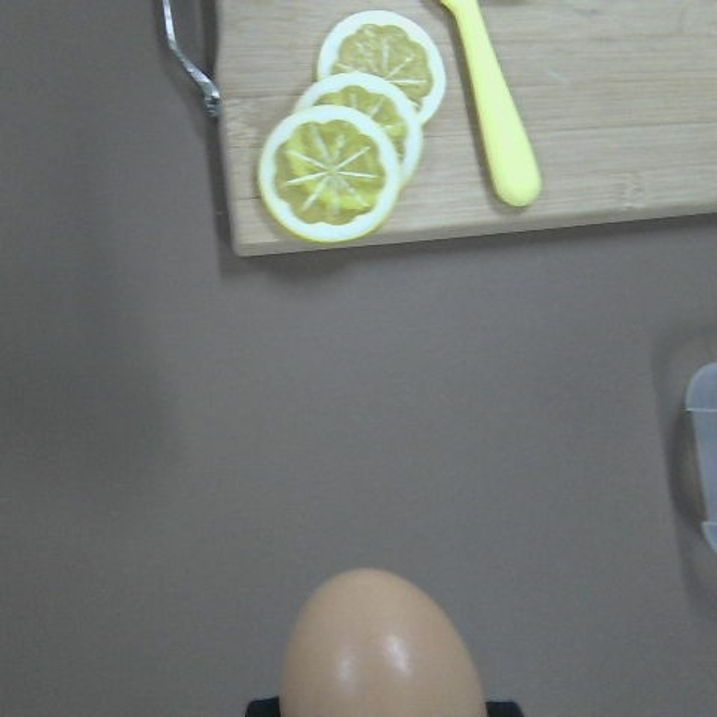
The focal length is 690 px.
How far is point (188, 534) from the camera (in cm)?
28.3
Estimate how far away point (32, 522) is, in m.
0.273
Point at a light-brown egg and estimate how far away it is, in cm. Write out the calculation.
Pixel: (375, 650)
Opposite edges: (289, 643), (463, 643)
Size in pixels = 463 - 289 = 174 px
Real size: about 3.7 cm
Depth = focal length * real size / size in pixels = 690 * 3.7 / 174 = 14.7 cm
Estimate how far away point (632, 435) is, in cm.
32.8
